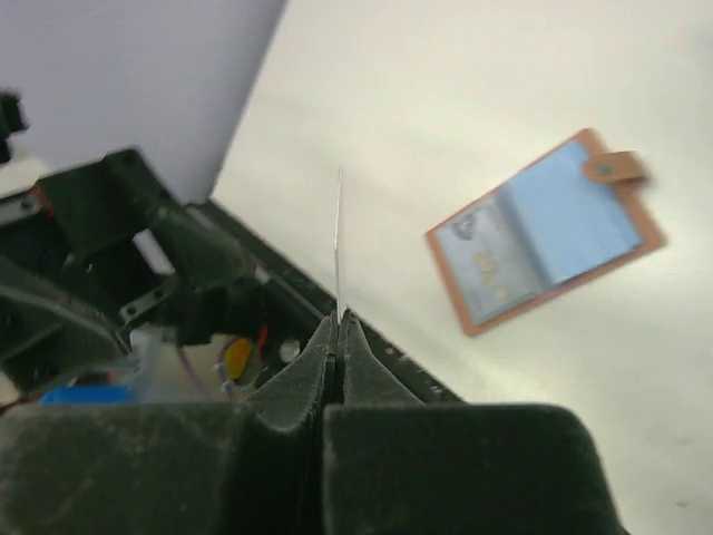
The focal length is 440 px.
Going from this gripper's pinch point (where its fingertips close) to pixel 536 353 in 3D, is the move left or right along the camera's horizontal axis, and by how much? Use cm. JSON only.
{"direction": "right", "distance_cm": 13.8}

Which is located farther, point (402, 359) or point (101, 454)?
point (402, 359)

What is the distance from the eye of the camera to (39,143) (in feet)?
1.90

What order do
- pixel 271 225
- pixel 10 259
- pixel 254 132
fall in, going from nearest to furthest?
pixel 10 259 → pixel 271 225 → pixel 254 132

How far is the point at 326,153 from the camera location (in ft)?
1.72

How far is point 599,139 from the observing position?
12.50 inches

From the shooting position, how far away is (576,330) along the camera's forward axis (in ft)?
1.01

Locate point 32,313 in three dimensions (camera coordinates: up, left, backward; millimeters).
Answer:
(-20, 146, -193)

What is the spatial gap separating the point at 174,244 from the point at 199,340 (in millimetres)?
228

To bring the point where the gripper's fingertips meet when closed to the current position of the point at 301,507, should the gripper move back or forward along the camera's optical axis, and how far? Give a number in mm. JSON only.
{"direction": "back", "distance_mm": 90}

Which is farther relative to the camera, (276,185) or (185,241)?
(276,185)

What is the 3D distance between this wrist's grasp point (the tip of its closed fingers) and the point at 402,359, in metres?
0.27

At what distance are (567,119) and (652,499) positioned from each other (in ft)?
0.88

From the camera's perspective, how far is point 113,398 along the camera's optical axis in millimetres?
760

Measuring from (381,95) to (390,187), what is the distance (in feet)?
0.36

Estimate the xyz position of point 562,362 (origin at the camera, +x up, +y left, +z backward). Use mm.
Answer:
(-67, -145, -312)

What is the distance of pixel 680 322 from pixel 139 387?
0.78 m

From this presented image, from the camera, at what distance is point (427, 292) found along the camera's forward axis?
39.7 centimetres

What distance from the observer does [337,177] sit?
50.4cm

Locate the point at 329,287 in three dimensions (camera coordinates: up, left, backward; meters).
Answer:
(-0.019, 0.033, -0.484)

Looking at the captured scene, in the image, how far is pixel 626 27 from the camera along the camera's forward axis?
31.7 centimetres

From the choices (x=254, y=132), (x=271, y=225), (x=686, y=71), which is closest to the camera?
(x=686, y=71)

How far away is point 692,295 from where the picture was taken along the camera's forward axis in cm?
26.8

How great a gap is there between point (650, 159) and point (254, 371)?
0.46 meters

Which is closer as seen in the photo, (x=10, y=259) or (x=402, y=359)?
(x=10, y=259)

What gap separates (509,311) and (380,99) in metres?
0.27

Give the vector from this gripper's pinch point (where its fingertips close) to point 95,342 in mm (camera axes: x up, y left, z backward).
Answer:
(-11, 104, -32)
